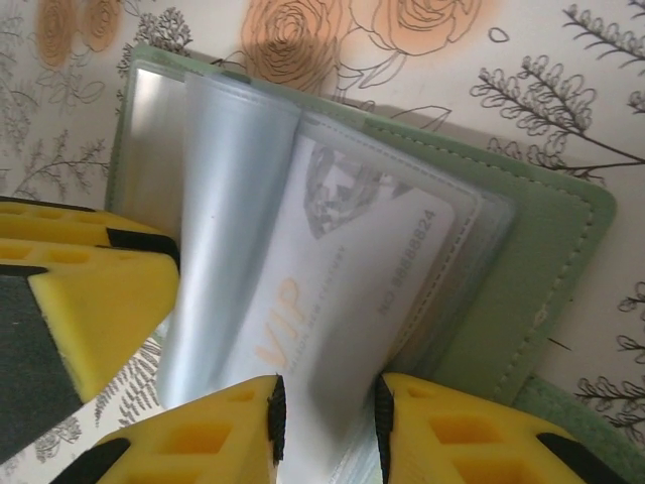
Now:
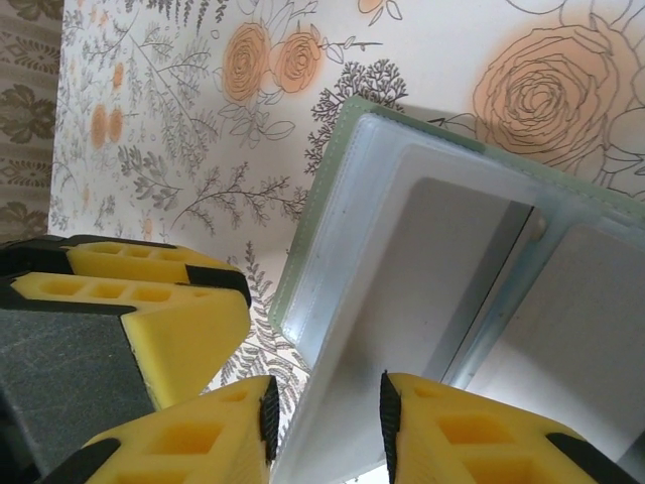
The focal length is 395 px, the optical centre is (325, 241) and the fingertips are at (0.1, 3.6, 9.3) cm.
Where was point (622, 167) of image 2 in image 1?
[350, 83]
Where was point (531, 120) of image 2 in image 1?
[285, 50]
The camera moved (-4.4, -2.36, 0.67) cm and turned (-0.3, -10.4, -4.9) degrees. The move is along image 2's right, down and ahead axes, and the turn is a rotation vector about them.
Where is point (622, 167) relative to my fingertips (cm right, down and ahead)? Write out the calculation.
In image 1: (350, 83)
Lens distortion: small
With the camera's turn undone = (350, 83) rotated by (0.3, 10.4, 4.9) degrees = (438, 81)
Parallax in x = 438 − 622 = -184 px
Pixels from centre = 438 − 325 = 113 px
Depth = (focal length × move right − pixels from centre × move ahead) / parallax = (395 × (-4.4) − 113 × 0.67) / (-184) = (-1738 − 75.71) / (-184) = -1813.71 / (-184) = 9.9 cm
Right of the camera = (x − centre x) × depth / focal length = (622 − 325) × 9.9 / 395 = 7.4 cm
Down from the camera = (y − centre y) × depth / focal length = (167 − 241) × 9.9 / 395 = -1.9 cm
From the fingertips = (right, down, depth) − fingertips = (7.4, -1.9, 9.9) − (0.1, 3.6, 9.3) = (7.3, -5.5, 0.6) cm
Would the fingertips close on that exact spot? no
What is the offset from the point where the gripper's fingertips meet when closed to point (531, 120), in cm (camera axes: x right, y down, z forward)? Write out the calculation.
In image 1: (285, 50)
Lens distortion: small
With the camera's turn undone = (285, 50) rotated by (0.3, 10.4, 4.9) degrees = (373, 47)
Parallax in x = 373 − 531 = -158 px
Pixels from centre = 373 − 325 = 48 px
Depth = (focal length × move right − pixels from centre × move ahead) / parallax = (395 × (-4.4) − 48 × 0.67) / (-158) = (-1738 − 32.16) / (-158) = -1770.16 / (-158) = 11.2 cm
Right of the camera = (x − centre x) × depth / focal length = (531 − 325) × 11.2 / 395 = 5.8 cm
Down from the camera = (y − centre y) × depth / focal length = (120 − 241) × 11.2 / 395 = -3.4 cm
From the fingertips = (right, down, depth) − fingertips = (5.8, -3.4, 11.2) − (0.1, 3.6, 9.3) = (5.7, -7.0, 1.9) cm
Would the fingertips close on that exact spot? no
